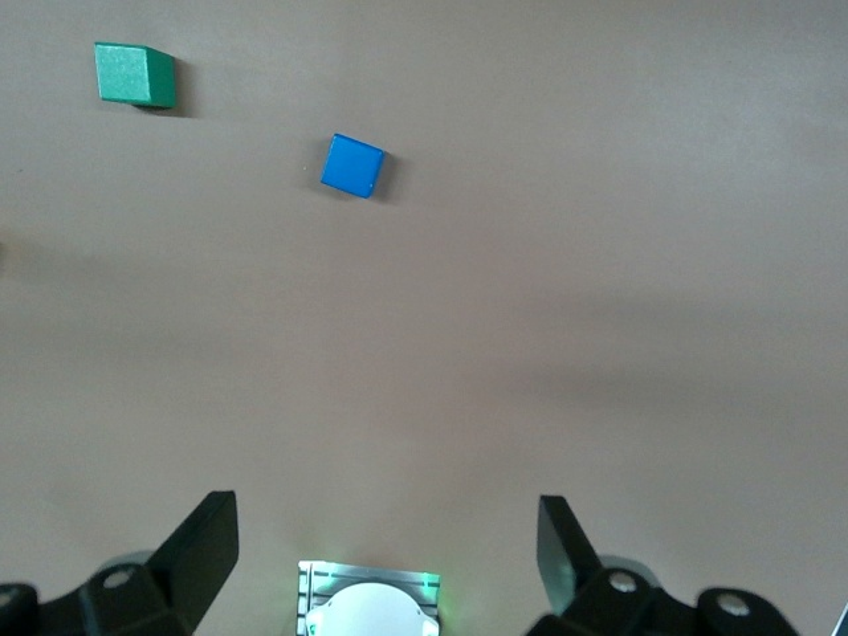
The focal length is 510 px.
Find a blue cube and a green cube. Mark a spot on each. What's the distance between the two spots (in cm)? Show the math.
Blue cube: at (351, 167), depth ≈ 49.8 cm
Green cube: at (134, 73), depth ≈ 47.3 cm
Difference in the image plane ≈ 21.5 cm
Depth difference = 49.8 − 47.3 = 2.5 cm
Straight-line distance = √(difference in the image plane² + depth difference²) = √(21.5² + 2.5²) = 21.6 cm
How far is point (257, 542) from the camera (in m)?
0.695
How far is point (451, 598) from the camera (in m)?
0.722
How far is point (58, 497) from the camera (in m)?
0.676
